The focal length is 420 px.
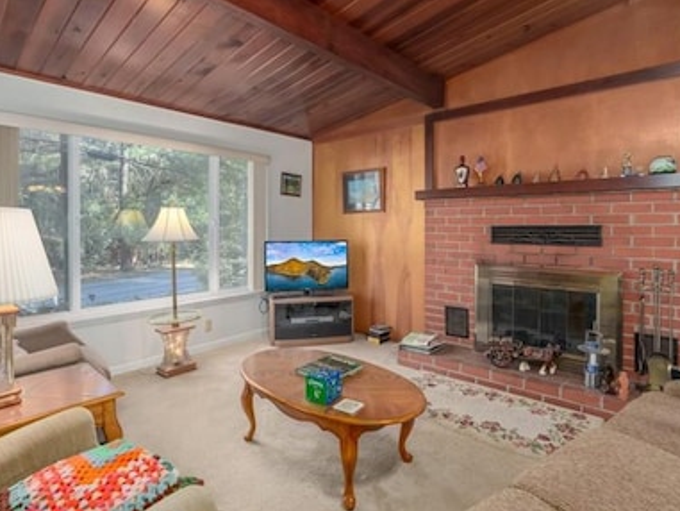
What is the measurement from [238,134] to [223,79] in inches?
37.3

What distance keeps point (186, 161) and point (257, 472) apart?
2.77m

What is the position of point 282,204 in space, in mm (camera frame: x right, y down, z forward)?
(-630, -573, 4578)

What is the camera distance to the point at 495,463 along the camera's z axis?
7.11 feet

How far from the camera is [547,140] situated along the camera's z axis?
128 inches

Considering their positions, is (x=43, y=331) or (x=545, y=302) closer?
(x=43, y=331)

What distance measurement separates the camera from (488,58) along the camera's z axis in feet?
11.3

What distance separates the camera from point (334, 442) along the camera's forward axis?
91.0 inches

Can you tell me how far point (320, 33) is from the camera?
98.4 inches

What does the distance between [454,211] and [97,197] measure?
9.66 feet

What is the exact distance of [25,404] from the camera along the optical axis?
4.87 ft

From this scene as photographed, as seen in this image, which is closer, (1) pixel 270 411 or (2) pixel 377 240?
(1) pixel 270 411

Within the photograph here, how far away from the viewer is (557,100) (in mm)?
3183

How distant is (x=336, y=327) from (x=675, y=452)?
3.02 m

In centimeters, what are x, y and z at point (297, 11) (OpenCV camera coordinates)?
(-25, -140, 234)

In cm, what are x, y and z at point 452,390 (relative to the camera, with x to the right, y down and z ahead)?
(80, 95, 307)

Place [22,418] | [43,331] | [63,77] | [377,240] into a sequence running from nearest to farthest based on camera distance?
1. [22,418]
2. [43,331]
3. [63,77]
4. [377,240]

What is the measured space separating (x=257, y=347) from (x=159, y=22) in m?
2.81

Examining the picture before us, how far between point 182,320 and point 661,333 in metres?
3.40

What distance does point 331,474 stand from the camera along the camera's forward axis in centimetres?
204

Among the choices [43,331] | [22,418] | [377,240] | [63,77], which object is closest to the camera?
[22,418]

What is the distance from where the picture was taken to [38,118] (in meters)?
2.80

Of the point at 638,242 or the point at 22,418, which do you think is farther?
the point at 638,242
